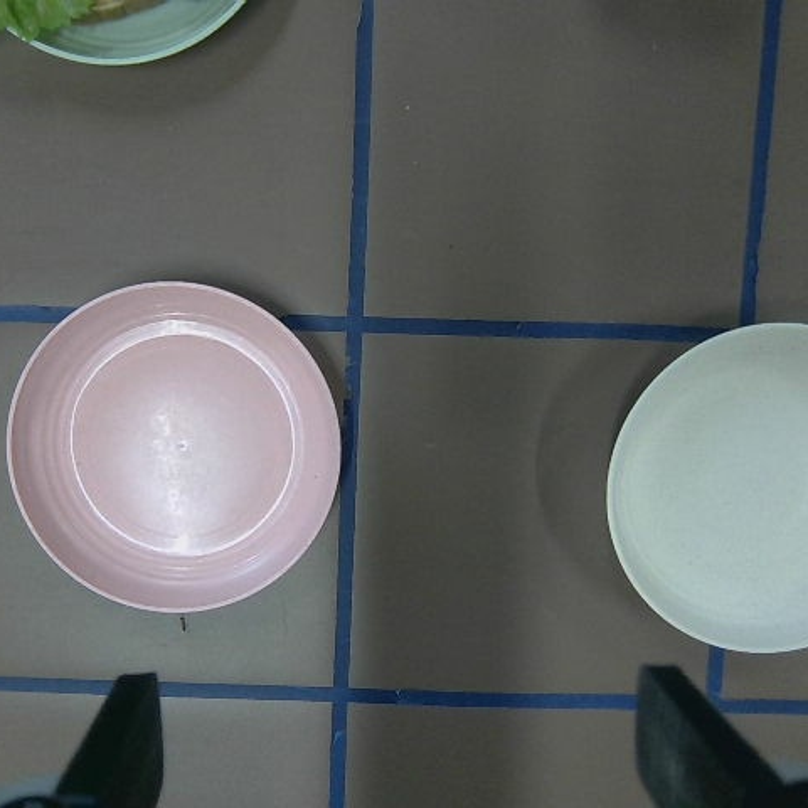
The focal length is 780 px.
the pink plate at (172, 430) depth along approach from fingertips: 336 mm
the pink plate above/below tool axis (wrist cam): Up by 5 mm
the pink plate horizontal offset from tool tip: Left by 117 mm
